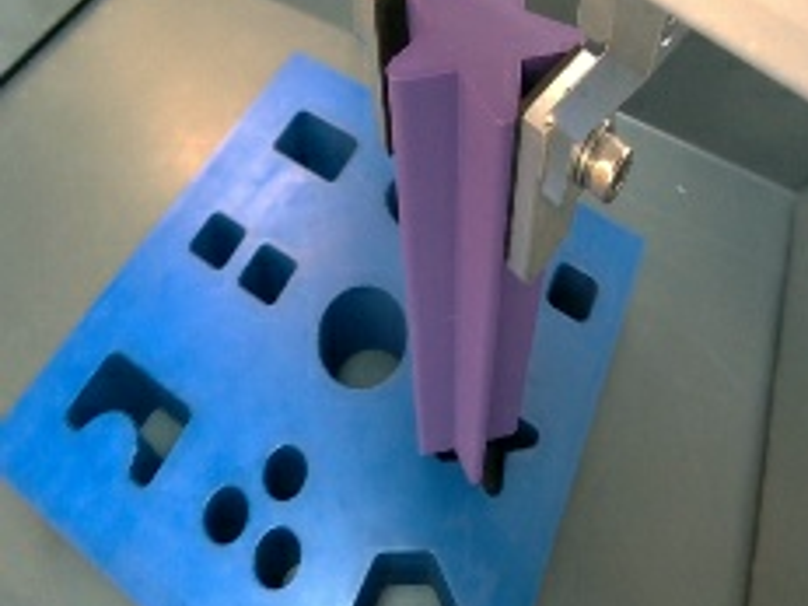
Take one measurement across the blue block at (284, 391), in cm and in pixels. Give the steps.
Physical size: about 22.7 cm
Opposite edges: (106, 294), (552, 537)
Size in pixels = sqrt((552 - 106)^2 + (537 - 294)^2) = 508 px
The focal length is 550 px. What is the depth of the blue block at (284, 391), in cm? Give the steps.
Depth = focal length * physical size / size in pixels = 550 * 22.7 / 508 = 24.6 cm
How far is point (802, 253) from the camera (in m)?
0.339
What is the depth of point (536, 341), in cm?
26.4
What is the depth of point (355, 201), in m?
0.296
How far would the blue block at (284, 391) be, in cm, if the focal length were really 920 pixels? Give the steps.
Depth = focal length * physical size / size in pixels = 920 * 22.7 / 508 = 41.1 cm
